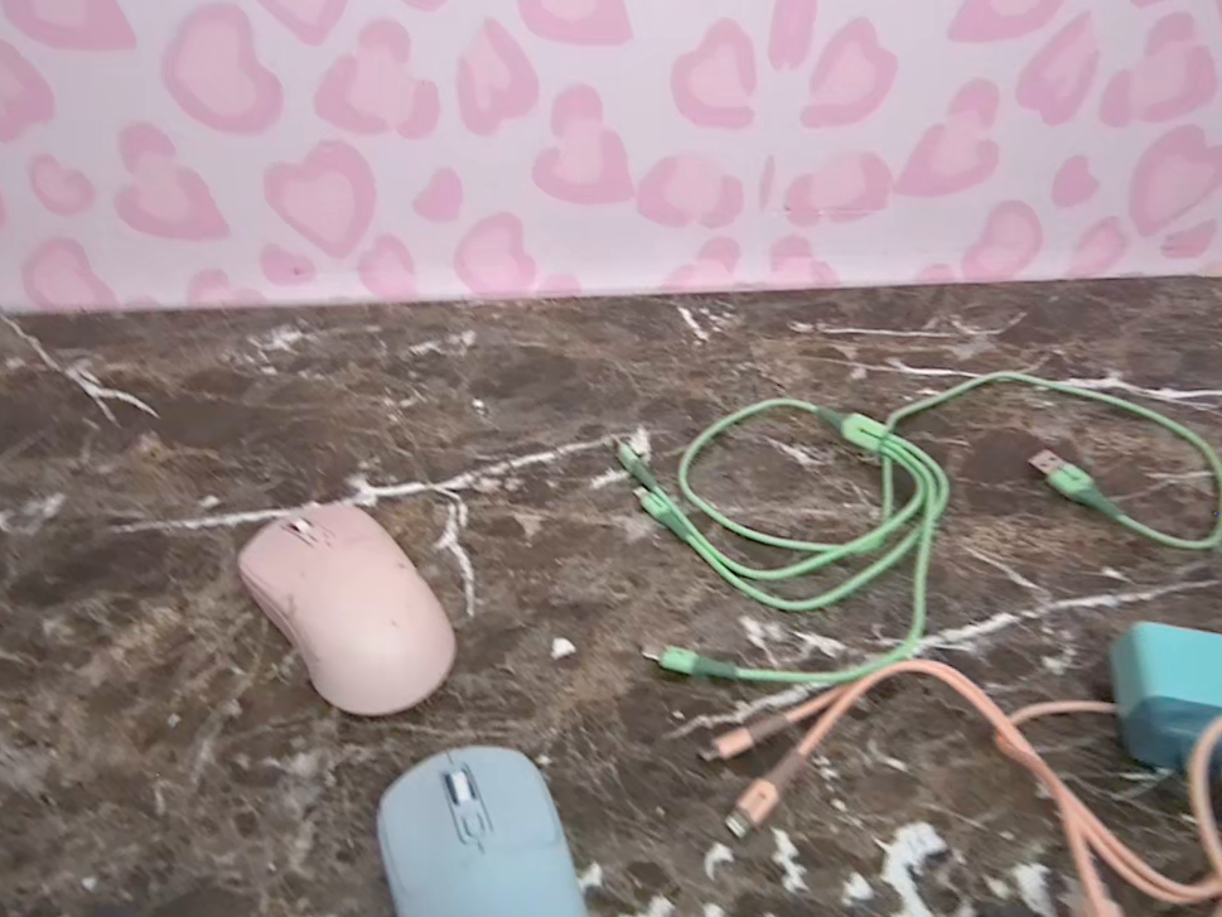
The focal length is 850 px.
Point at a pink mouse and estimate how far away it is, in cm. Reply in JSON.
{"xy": [344, 606], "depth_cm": 33.5}
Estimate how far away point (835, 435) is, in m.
0.47
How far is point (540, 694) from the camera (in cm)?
34.7
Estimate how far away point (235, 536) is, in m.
0.41
